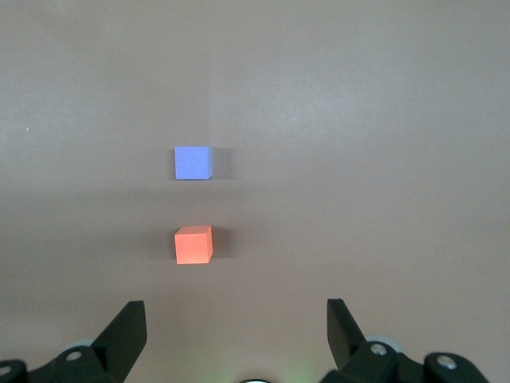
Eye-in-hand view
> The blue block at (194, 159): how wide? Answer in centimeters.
around 6.7 centimeters
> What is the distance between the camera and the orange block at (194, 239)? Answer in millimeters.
around 598 millimeters
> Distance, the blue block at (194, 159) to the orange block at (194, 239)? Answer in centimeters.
around 15.4 centimeters
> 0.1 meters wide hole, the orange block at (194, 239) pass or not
yes
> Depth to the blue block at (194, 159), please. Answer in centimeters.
around 56.8 centimeters
